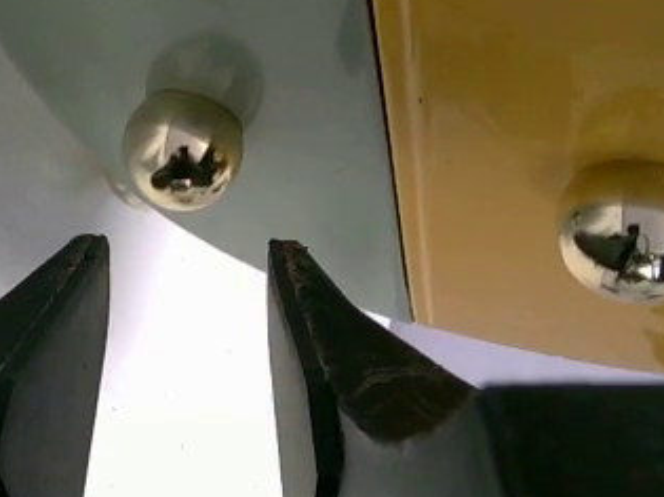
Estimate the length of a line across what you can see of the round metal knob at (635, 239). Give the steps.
True size ≈ 2.2 cm
Edge pixels: (635, 163), (635, 302)
Size in the image = 302 - 163 = 139 px
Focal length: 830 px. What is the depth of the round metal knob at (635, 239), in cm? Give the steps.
Distance = focal length * true size / size in the image = 830 * 2.2 / 139 = 13.1 cm
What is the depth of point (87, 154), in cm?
24.6
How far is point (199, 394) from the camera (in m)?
0.365
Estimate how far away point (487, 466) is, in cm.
3.8
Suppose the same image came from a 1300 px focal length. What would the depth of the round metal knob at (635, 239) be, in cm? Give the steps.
Distance = focal length * true size / size in the image = 1300 * 2.2 / 139 = 20.6 cm
